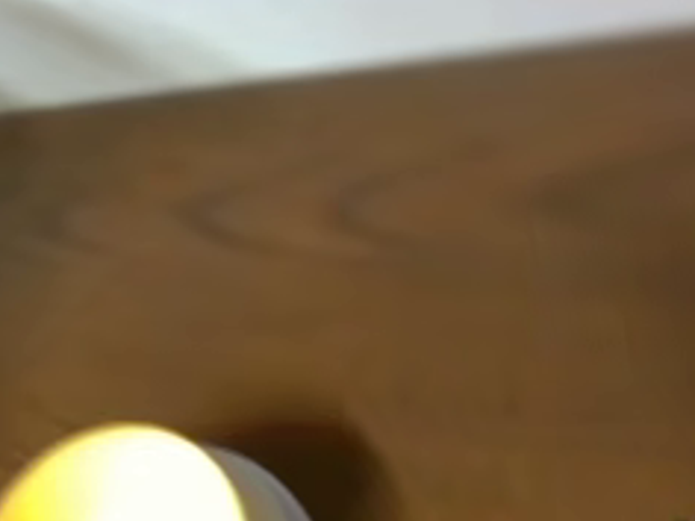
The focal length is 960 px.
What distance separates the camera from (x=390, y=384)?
44.4 centimetres

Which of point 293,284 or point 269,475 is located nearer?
point 269,475

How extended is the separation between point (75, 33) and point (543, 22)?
28.5 cm

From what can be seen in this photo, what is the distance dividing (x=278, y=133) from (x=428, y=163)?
0.099 metres

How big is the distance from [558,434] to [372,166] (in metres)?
0.187

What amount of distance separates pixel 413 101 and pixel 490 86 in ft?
0.133

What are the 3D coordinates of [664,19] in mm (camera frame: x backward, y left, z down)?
(-519, -150, -117)

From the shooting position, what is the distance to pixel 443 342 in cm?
44.9

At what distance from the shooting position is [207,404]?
1.537 ft

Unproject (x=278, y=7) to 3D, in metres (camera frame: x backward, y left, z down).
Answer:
(-0.557, 0.042, -0.144)

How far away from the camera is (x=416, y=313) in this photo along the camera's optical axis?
0.463 meters

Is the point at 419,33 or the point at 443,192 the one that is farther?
the point at 419,33

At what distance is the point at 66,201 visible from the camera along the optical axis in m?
0.603

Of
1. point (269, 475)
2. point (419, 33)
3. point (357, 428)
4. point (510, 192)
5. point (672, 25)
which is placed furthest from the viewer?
point (419, 33)

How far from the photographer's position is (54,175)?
624 millimetres

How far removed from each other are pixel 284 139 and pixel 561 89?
0.492 ft

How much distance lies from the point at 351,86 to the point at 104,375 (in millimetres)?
220

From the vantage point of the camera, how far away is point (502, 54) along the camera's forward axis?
0.550 metres

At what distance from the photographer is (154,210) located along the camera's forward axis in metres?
0.569

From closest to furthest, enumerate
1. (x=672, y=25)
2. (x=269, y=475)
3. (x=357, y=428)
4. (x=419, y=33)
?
(x=269, y=475)
(x=357, y=428)
(x=672, y=25)
(x=419, y=33)

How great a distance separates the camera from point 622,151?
0.485 meters

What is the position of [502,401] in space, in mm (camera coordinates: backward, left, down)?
(-423, -62, 60)

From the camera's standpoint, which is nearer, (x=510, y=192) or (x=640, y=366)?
(x=640, y=366)
